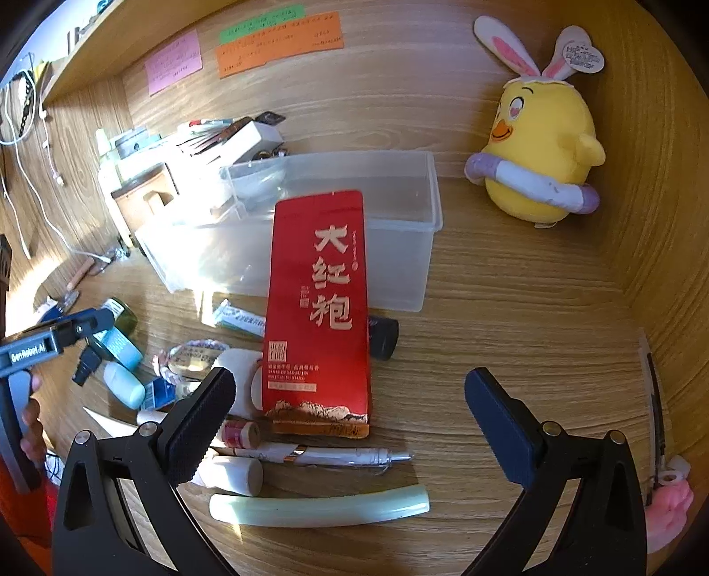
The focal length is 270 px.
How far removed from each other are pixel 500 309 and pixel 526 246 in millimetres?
104

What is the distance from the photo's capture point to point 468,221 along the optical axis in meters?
0.276

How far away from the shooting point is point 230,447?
0.117 metres

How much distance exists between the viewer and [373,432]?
135mm

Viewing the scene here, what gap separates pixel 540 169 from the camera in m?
0.189

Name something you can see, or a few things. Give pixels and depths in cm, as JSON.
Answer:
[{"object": "yellow chick plush", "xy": [539, 151], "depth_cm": 18.4}, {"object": "red tea pouch", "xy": [317, 306], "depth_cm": 14.1}, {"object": "pen", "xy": [333, 457], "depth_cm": 11.8}, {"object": "pale green tube", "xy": [319, 507], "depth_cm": 9.6}]

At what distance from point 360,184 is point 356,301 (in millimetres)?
194

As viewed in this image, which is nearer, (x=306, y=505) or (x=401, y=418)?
(x=306, y=505)

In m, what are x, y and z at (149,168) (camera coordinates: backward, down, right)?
(-0.278, -0.177, -0.281)

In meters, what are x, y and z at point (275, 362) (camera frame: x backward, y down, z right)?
(-0.133, 0.035, -0.038)

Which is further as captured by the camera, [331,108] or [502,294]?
[331,108]

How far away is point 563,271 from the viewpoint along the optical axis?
202 mm

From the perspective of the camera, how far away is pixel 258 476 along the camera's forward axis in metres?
0.113

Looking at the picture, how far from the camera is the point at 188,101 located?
1.096 feet

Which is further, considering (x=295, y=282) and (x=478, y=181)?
(x=478, y=181)

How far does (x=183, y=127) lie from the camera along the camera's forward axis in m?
0.358

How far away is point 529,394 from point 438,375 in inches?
2.41

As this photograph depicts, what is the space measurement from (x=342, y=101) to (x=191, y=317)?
0.341m
